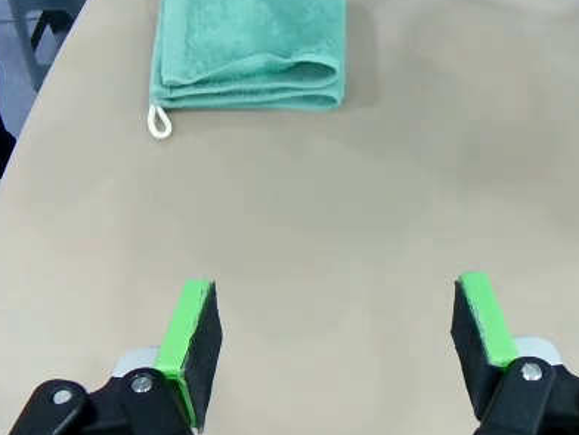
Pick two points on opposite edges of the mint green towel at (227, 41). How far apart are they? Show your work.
True size ≈ 16.7 cm
Endpoints: (155, 41), (344, 41)
Size in pixels = 344 − 155 = 189 px
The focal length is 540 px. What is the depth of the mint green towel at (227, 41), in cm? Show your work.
Distance from the camera = focal length × true size ÷ size in pixels = 540 × 16.7 ÷ 189 = 47.7 cm
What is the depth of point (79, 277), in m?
0.36
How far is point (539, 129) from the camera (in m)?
0.46
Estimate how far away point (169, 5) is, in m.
0.46
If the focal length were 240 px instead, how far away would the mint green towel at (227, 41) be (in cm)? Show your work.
Distance from the camera = focal length × true size ÷ size in pixels = 240 × 16.7 ÷ 189 = 21.2 cm
